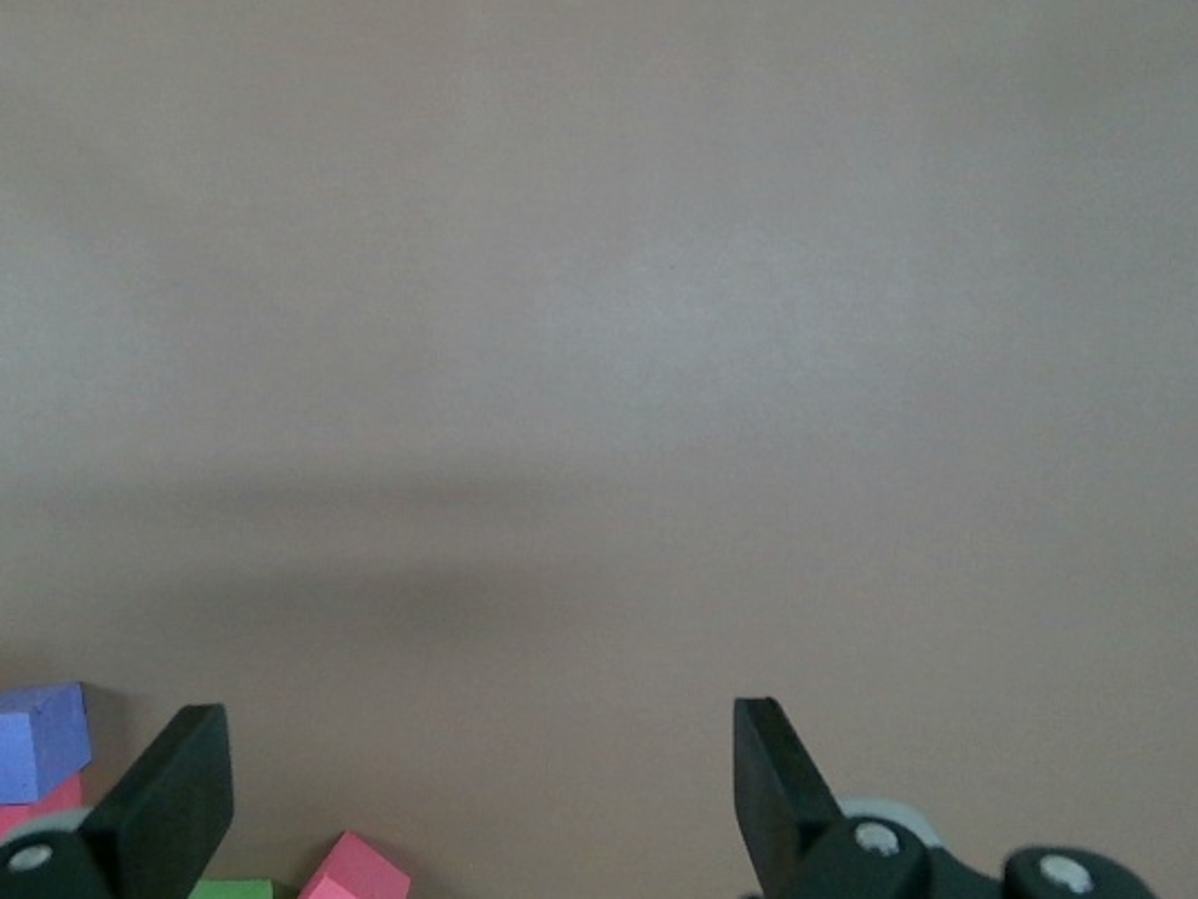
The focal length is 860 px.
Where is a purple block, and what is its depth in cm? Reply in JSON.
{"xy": [25, 740], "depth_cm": 55.6}
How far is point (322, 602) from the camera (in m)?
0.618
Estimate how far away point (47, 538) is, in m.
0.627
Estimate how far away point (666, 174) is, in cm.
60.5
